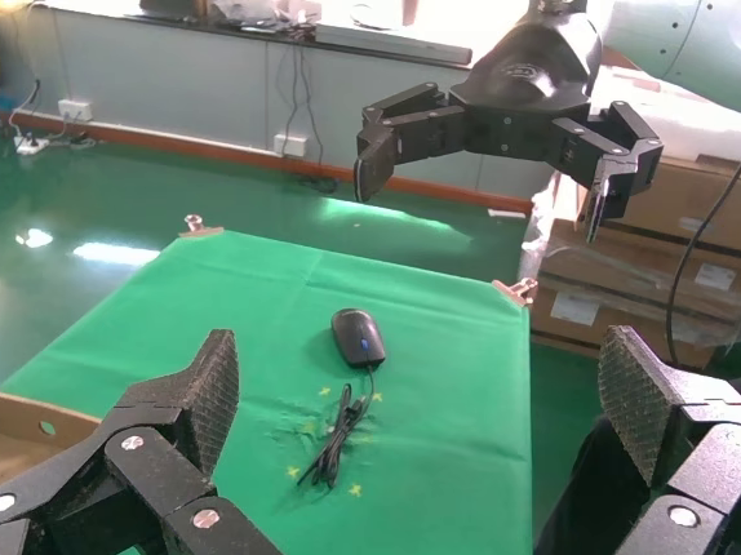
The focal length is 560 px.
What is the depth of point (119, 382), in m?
0.663
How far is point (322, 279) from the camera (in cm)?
89.3
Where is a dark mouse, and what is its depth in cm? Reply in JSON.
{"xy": [358, 338], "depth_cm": 73.0}
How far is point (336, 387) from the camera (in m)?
0.686
